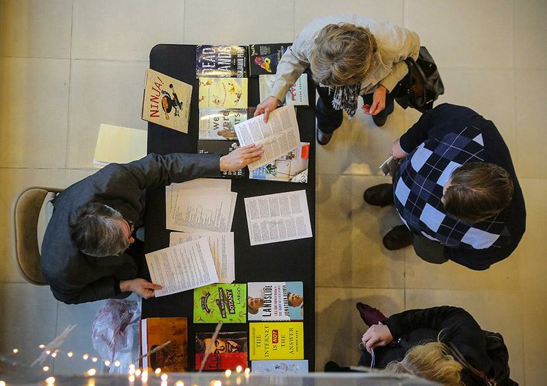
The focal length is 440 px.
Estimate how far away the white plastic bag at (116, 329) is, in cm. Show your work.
Edge pixels: (117, 299), (115, 373)
True size ~ 36.7 cm
Size in pixels = sqrt((117 - 115)**2 + (373 - 299)**2) = 74 px
Distance from the camera = focal length * true size / size in pixels = 440 * 36.7 / 74 = 218.2 cm
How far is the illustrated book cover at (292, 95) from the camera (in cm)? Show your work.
Edge pixels: (259, 90), (308, 89)
True size ~ 22.0 cm
Size in pixels = sqrt((308 - 259)**2 + (90 - 89)**2) = 49 px
Distance from the camera = focal length * true size / size in pixels = 440 * 22.0 / 49 = 197.6 cm
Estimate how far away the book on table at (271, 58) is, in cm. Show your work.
Edge pixels: (248, 46), (290, 46)
True size ~ 19.0 cm
Size in pixels = 290 - 248 = 42 px
Distance from the camera = focal length * true size / size in pixels = 440 * 19.0 / 42 = 199.0 cm
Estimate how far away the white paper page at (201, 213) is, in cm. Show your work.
Edge pixels: (165, 210), (234, 211)
True size ~ 30.1 cm
Size in pixels = sqrt((234 - 165)**2 + (211 - 210)**2) = 69 px
Distance from the camera = focal length * true size / size in pixels = 440 * 30.1 / 69 = 191.9 cm
